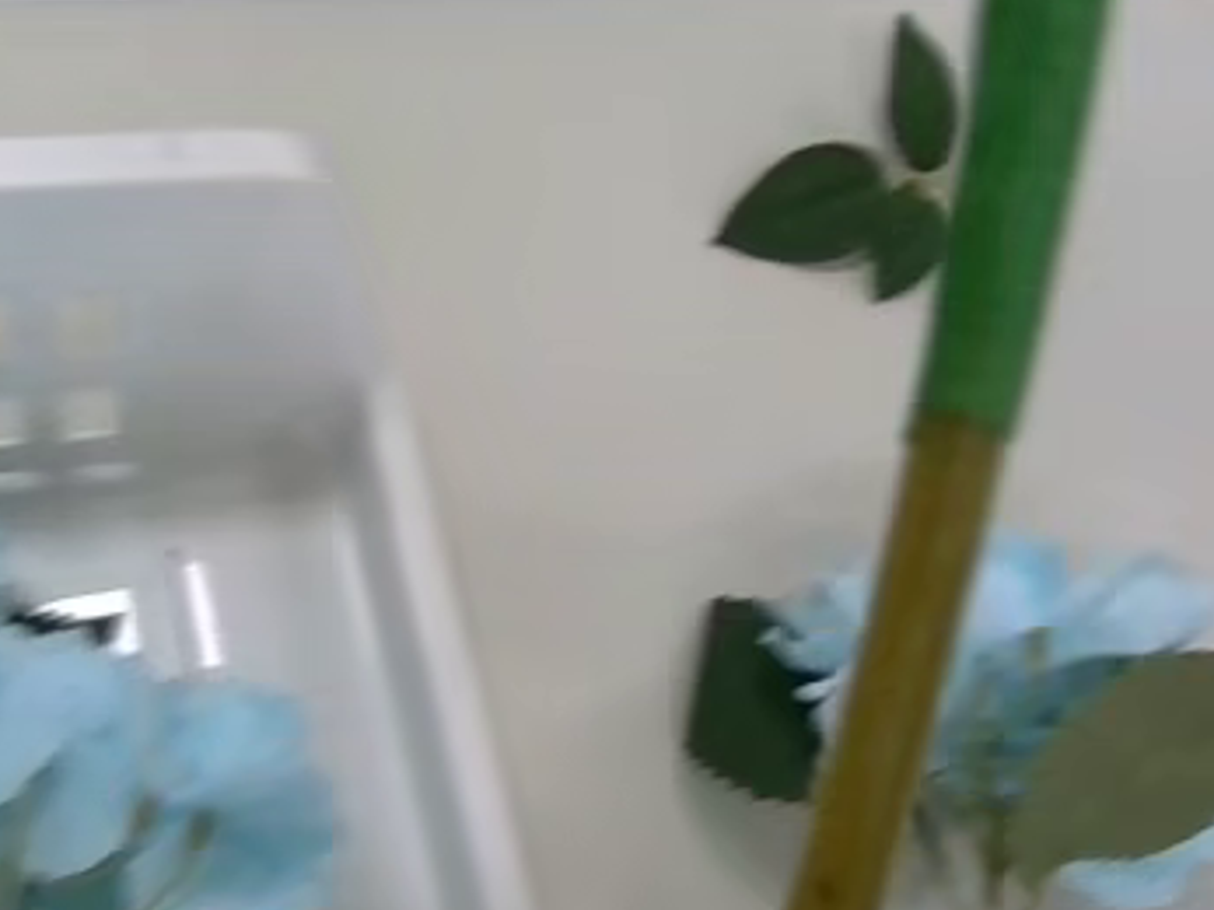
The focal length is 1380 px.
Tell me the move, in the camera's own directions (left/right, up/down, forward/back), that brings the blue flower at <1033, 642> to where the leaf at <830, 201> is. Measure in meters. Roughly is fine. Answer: left: 0.02, up: 0.15, forward: 0.15
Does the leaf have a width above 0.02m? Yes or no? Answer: yes
